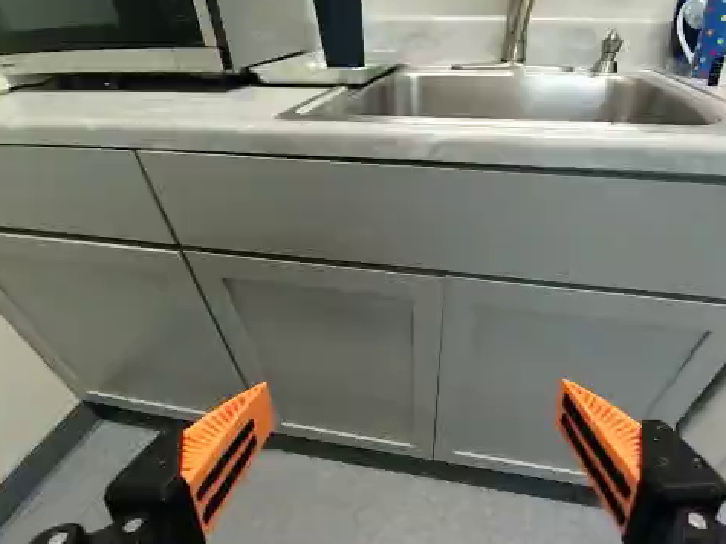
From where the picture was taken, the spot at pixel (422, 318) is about 610 millimetres away.
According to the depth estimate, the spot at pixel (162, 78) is 834 millimetres from the camera.
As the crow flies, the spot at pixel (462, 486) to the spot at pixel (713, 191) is 834 millimetres.
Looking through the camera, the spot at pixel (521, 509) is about 812 millimetres away.
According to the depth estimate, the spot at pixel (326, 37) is 701 millimetres from the camera.
